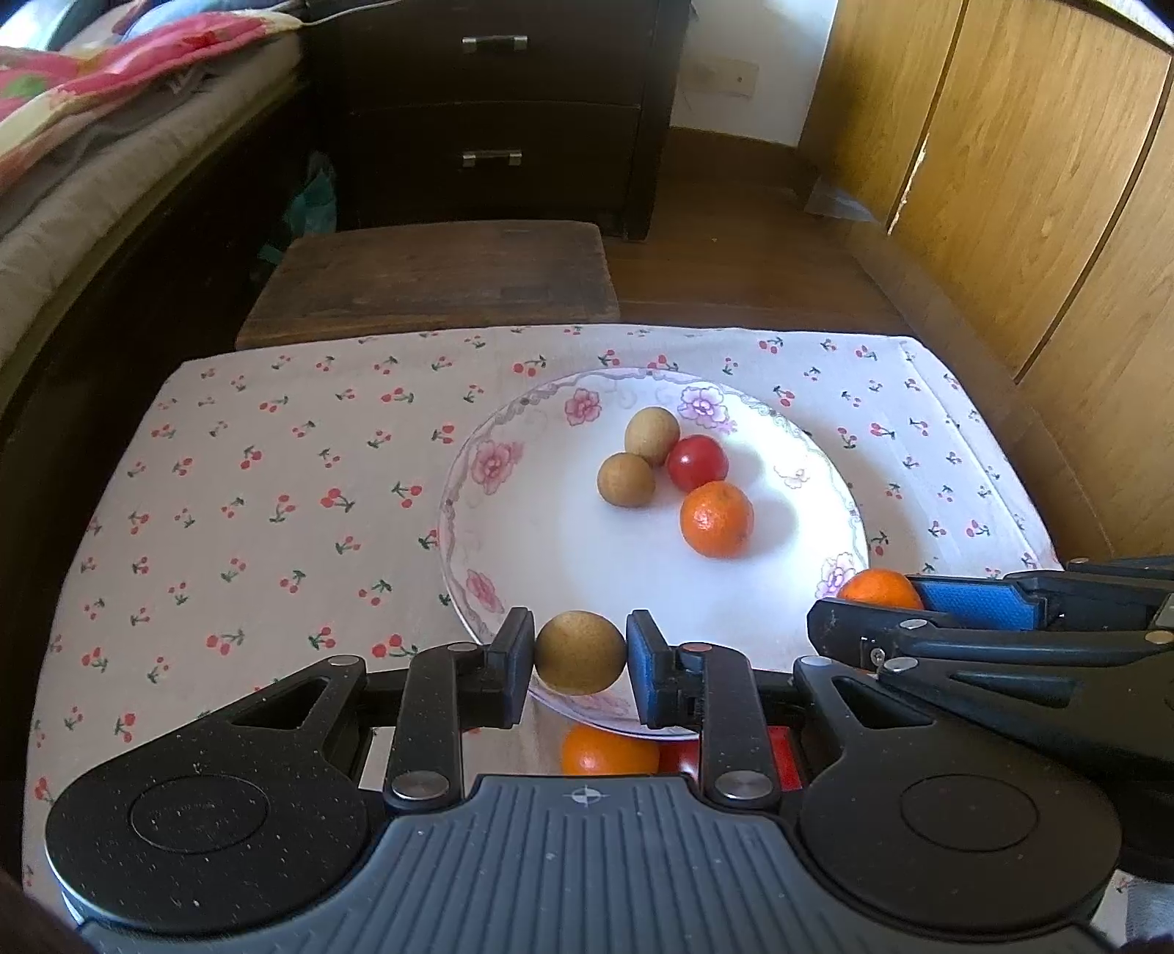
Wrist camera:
**Question:** Is the width of the brown fruit seen at (625, 481) too great for fingers that open to 10 millimetres?
**Answer:** yes

**Question:** which way would the cherry-print cloth seen at (263, 531) have to go, left or right, to be in the middle of the frame horizontally?
**Answer:** right

**Question:** From this view, does the mandarin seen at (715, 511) appear narrower than 10 millimetres?
**Answer:** no

**Question:** Across the image, toward the mandarin, which way does the plate seen at (532, 534) need to go? Left or right?
**Answer:** right

**Question:** what's the camera-frame offset from the mandarin seen at (715, 511) to the brown fruit seen at (625, 481) (left/right, up/down, forward/back)? Measure in millimetres. Use signs: + is right and up and forward.
**Answer:** -37, 13, 18

